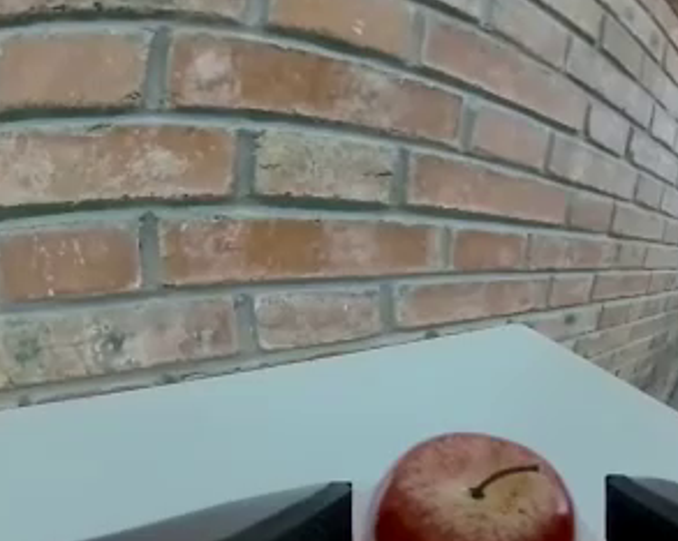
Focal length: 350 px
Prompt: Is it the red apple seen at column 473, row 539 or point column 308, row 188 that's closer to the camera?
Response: The red apple seen at column 473, row 539

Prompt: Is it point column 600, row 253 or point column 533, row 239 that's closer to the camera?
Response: Point column 533, row 239

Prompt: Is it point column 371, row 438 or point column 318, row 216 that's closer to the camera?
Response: Point column 371, row 438

